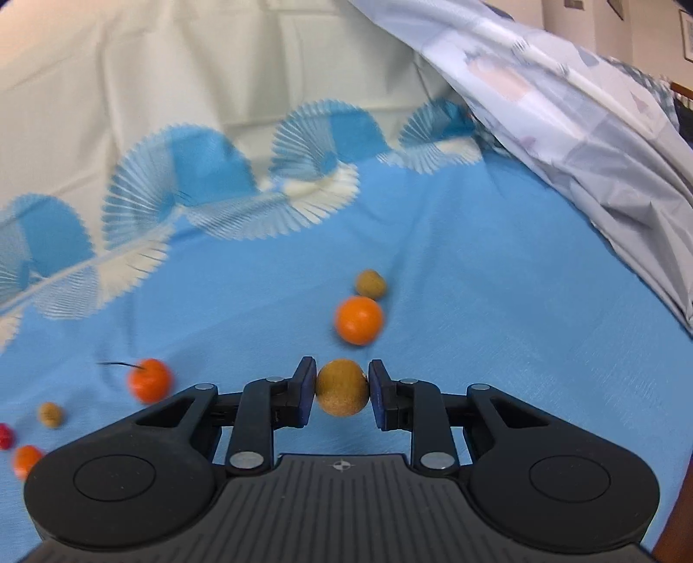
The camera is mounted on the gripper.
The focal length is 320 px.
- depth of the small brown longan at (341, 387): 12.0 cm
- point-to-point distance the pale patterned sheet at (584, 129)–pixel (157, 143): 67.4 cm
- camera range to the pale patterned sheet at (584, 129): 36.8 cm
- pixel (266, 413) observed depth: 7.7 cm
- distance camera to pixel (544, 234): 33.6 cm
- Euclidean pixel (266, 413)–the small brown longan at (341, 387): 4.8 cm
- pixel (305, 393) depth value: 10.5 cm
